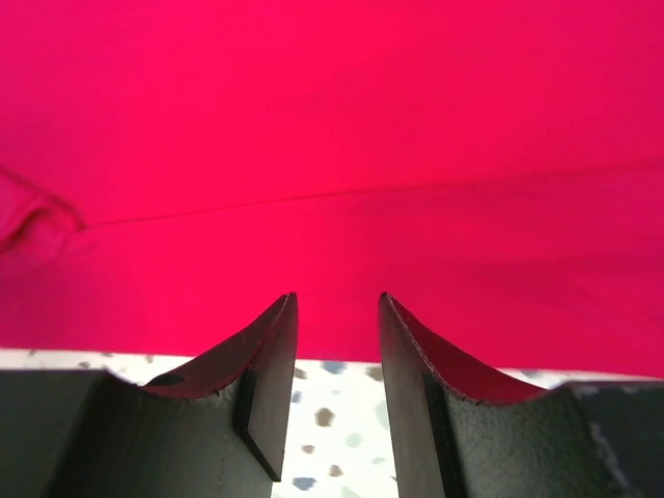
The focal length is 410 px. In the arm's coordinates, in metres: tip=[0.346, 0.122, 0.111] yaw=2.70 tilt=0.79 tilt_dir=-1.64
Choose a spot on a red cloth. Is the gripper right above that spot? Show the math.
Red cloth: at (454, 156)
Spot straight below the gripper: (396, 261)
Gap right in the image ≈ 0.031 m
Gap up in the image ≈ 0.060 m
Image right, in the arm's axes = (cos(yaw), sin(yaw)) = (cos(2.70), sin(2.70)) = (-0.904, 0.427)
Image up, in the arm's axes = (-sin(yaw), cos(yaw)) = (-0.427, -0.904)
Move = gap right × image right + gap up × image up = 0.031 × (-0.904, 0.427) + 0.060 × (-0.427, -0.904) = (-0.054, -0.041) m
New position = tip + move = (0.346, 0.122) + (-0.054, -0.041) = (0.292, 0.081) m
Length of the move = √((-0.054)² + (-0.041)²) = 0.068 m
Lined up (within 0.02 m)? 0.068 ≥ 0.02, so no
